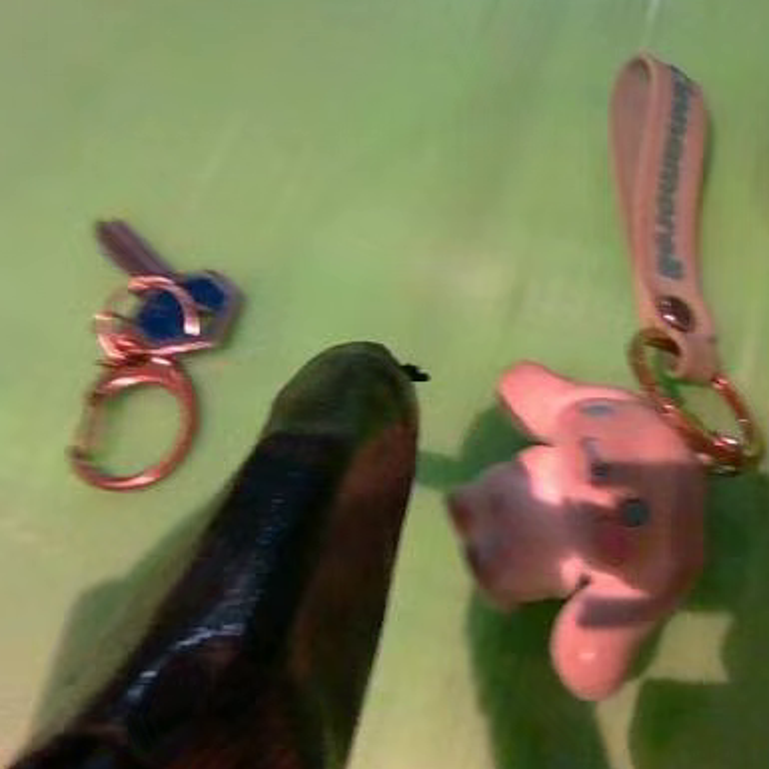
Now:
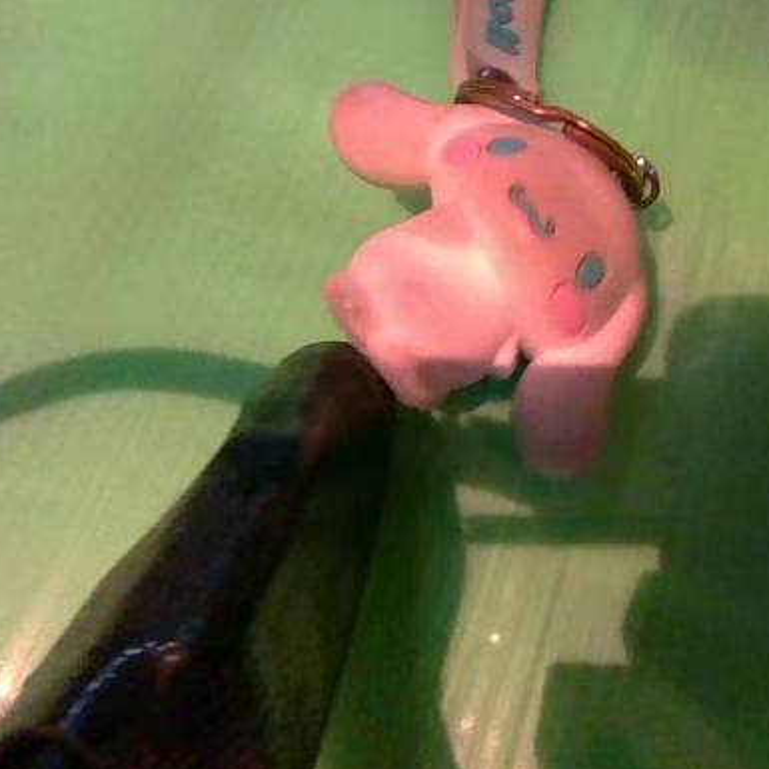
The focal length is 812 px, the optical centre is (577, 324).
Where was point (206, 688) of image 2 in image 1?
on the gripper
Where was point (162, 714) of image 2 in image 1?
on the gripper
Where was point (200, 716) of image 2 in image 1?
on the gripper
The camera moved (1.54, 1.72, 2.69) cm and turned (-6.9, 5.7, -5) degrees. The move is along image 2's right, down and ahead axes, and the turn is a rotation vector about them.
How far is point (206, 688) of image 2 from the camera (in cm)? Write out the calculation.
In image 1: it moves with the camera, so can't triangulate
Depth ≈ 5.7 cm
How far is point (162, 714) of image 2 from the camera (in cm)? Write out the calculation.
In image 1: it moves with the camera, so can't triangulate
Depth ≈ 5.4 cm
